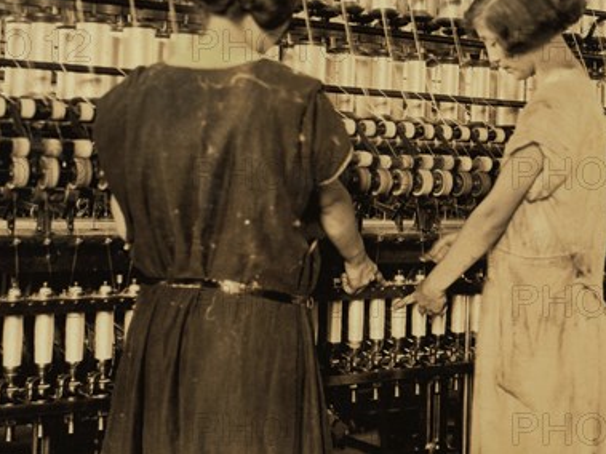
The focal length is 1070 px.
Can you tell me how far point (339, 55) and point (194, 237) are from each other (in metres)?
1.59

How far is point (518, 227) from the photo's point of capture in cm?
263

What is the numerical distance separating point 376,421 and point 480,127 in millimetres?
1986

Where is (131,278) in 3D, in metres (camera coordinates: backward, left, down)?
(-3.04, 0.48, 0.15)

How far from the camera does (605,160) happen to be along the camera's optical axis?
2612 mm

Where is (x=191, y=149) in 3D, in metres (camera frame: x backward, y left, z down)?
(-2.11, 0.22, -0.15)

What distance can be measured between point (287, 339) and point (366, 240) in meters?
1.19

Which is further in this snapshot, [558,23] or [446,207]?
[446,207]

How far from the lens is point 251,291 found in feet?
7.20

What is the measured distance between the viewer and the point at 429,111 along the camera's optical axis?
12.6ft

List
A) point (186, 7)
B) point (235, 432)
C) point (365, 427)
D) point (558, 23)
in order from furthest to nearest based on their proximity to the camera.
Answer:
point (365, 427) > point (186, 7) > point (558, 23) > point (235, 432)

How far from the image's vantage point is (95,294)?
2.90 meters

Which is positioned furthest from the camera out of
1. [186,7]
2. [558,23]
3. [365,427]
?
[365,427]

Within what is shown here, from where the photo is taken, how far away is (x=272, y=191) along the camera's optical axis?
2.15 metres

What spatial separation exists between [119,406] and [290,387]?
36cm

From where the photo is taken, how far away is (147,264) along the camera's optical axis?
88.7 inches

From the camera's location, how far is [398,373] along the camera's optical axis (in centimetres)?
338

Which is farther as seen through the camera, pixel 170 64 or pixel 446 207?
pixel 446 207

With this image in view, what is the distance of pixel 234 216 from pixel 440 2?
6.64ft

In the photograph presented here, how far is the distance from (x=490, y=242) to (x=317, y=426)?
69cm

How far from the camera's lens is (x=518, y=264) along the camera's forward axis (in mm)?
2632

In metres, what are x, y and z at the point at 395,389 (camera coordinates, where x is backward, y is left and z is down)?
(-3.50, -0.30, 0.53)
